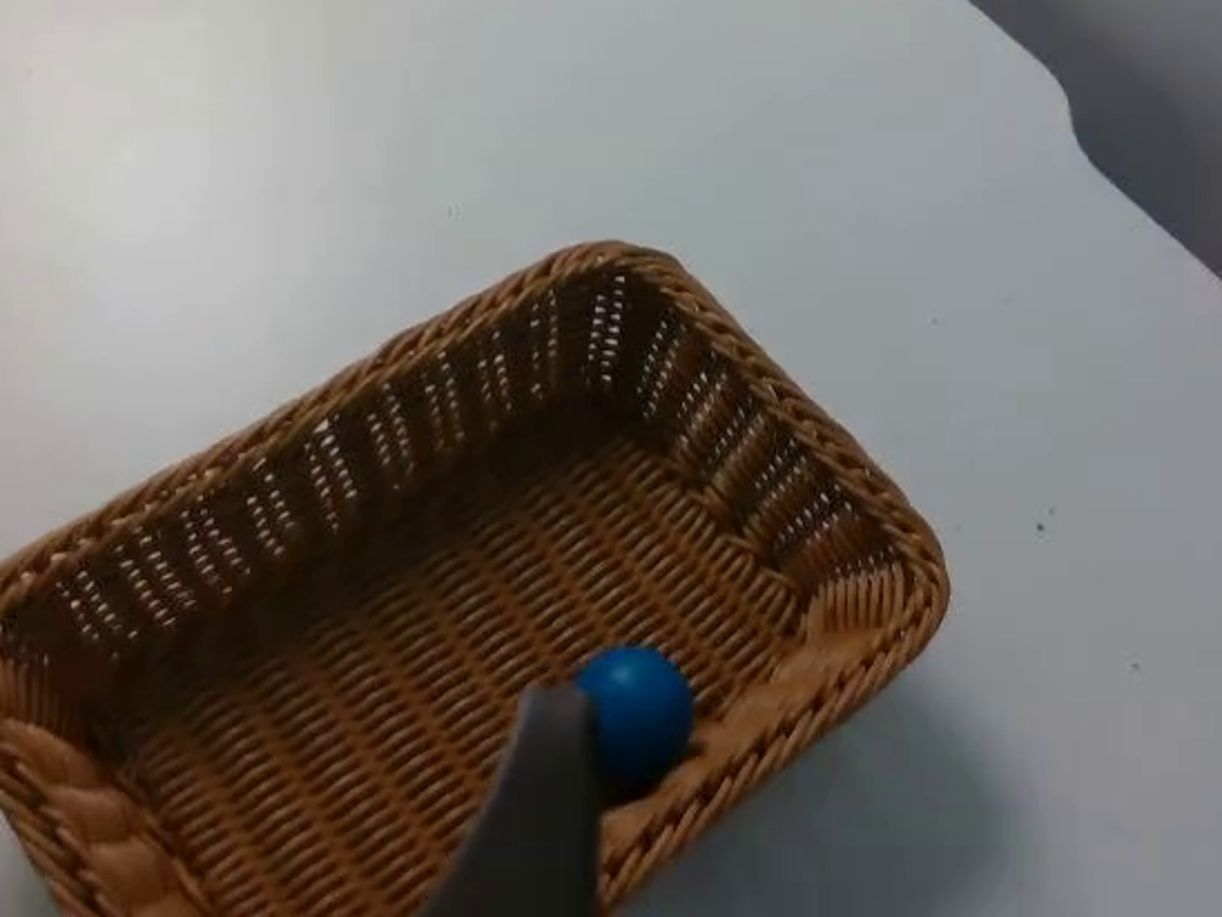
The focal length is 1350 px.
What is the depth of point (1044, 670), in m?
0.52
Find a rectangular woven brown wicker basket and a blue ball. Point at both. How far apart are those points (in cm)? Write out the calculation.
Rectangular woven brown wicker basket: at (233, 695), depth ≈ 47.6 cm
Blue ball: at (638, 692), depth ≈ 44.7 cm
Offset across the image ≈ 13.9 cm
Depth offset = 47.6 - 44.7 = 2.9 cm
Straight-line distance = √(offset across the image² + depth offset²) = √(13.9² + 2.9²) = 14.2 cm
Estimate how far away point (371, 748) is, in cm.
47.1
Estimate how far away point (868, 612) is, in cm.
47.8
